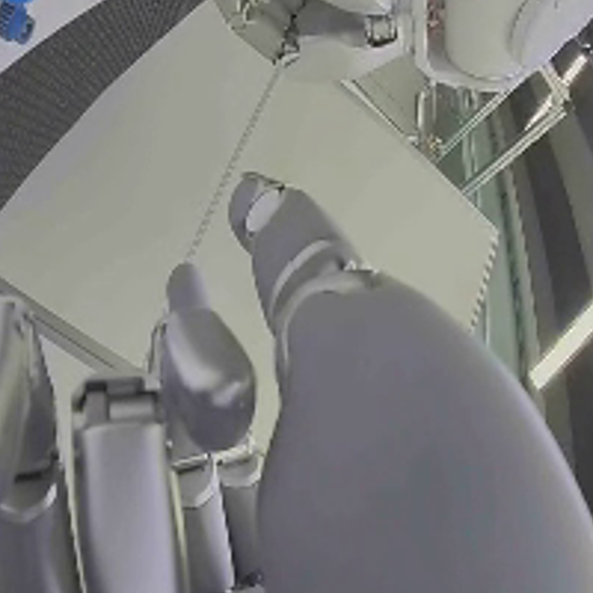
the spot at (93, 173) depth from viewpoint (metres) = 1.06
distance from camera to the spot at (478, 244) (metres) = 1.39
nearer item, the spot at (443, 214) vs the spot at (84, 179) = spot at (84, 179)
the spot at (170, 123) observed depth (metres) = 1.20
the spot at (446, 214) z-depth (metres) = 1.36
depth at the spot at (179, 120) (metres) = 1.21
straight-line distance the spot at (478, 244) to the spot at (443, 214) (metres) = 0.17
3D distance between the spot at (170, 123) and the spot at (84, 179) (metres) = 0.30
